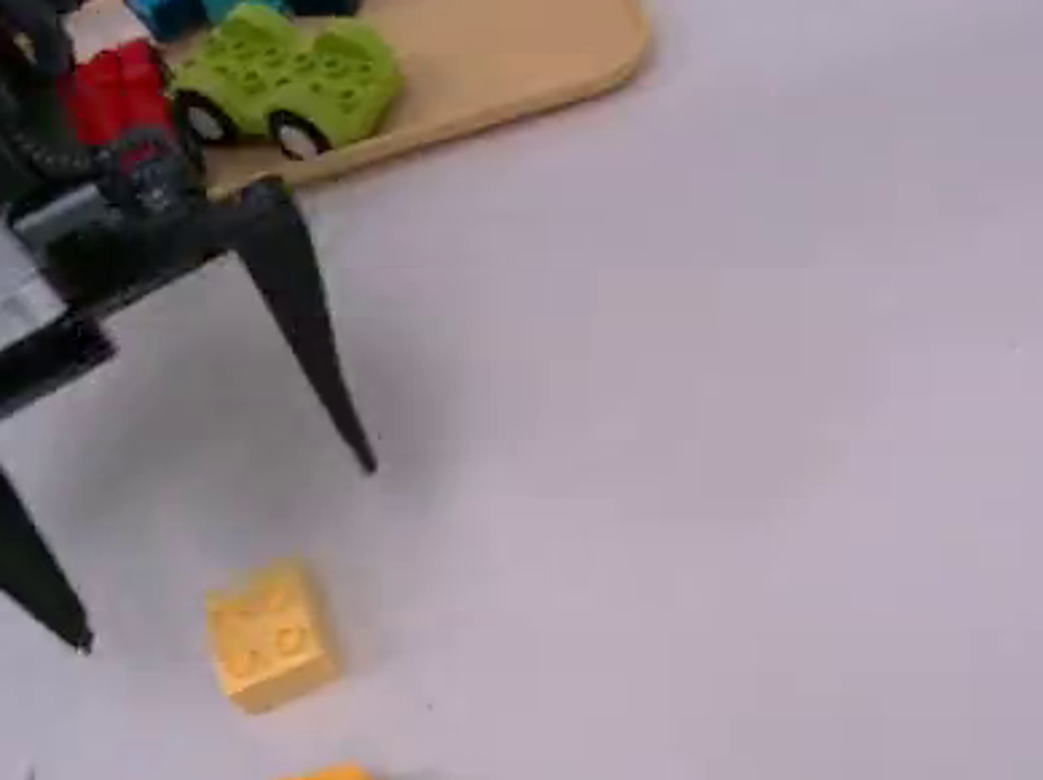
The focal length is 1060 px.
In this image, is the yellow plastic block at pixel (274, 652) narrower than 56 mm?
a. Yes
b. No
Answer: a. Yes
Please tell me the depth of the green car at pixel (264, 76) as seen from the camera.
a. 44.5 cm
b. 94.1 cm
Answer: a. 44.5 cm
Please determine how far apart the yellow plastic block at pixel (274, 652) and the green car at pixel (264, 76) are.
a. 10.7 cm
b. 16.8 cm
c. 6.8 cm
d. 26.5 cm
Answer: d. 26.5 cm
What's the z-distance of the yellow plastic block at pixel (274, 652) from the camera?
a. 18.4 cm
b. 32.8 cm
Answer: b. 32.8 cm
